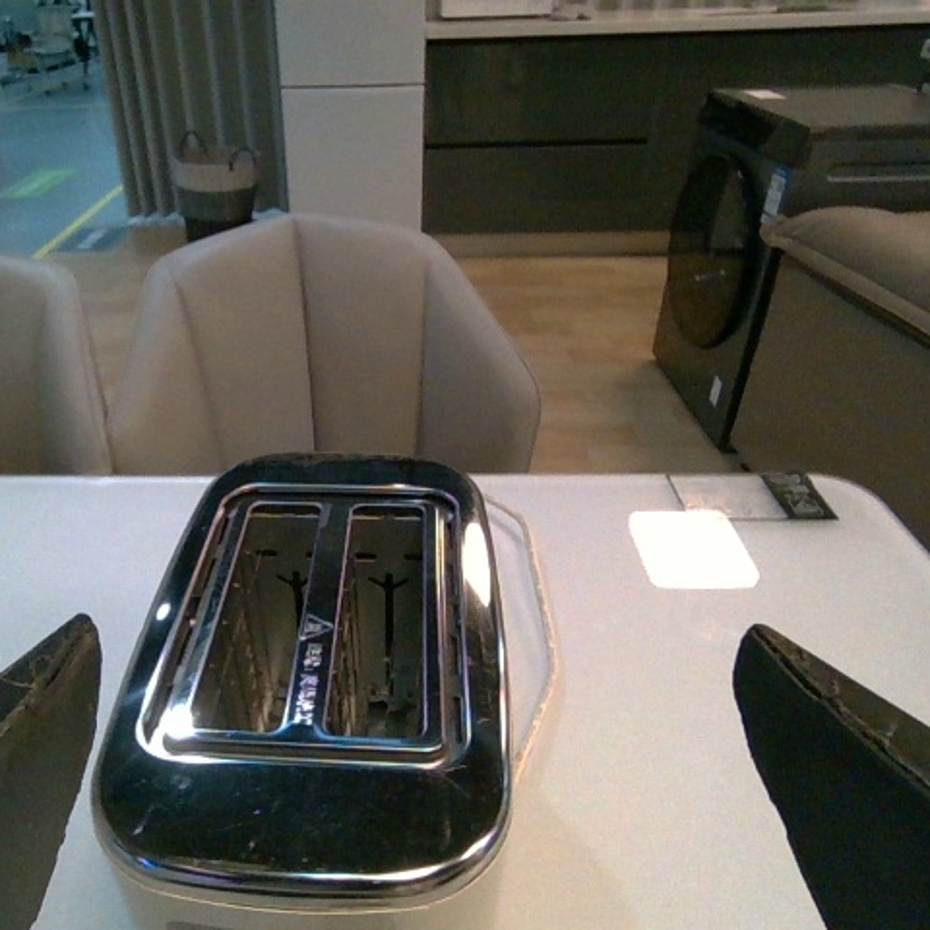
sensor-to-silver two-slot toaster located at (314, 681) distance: 30.3 centimeters
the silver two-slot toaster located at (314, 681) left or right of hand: left
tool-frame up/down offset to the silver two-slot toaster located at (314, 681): down: 15.2 centimeters
